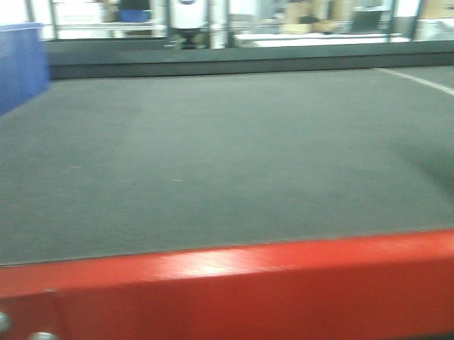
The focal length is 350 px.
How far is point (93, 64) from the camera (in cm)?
108.4
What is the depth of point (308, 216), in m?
0.352
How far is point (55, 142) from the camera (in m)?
0.587
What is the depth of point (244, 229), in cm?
33.3
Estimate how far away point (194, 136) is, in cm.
61.4
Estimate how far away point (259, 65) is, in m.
1.115
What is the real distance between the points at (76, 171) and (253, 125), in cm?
32.4
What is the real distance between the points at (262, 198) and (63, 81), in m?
0.956
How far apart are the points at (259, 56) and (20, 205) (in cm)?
88.0
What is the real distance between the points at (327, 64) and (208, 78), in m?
0.388
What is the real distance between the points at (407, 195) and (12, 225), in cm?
41.8
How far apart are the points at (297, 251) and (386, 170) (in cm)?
21.9
